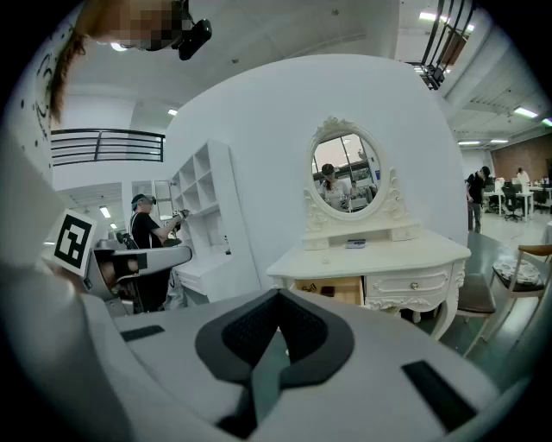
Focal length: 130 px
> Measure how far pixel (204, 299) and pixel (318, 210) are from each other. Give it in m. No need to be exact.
1.18 metres.
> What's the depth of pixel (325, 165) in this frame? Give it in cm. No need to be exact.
84 centimetres.
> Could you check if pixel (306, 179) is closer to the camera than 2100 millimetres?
Yes.
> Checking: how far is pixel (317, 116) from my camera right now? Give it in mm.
788 millimetres.
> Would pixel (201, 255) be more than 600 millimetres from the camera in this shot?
Yes.
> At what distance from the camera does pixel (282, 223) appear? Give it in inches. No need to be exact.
43 inches.
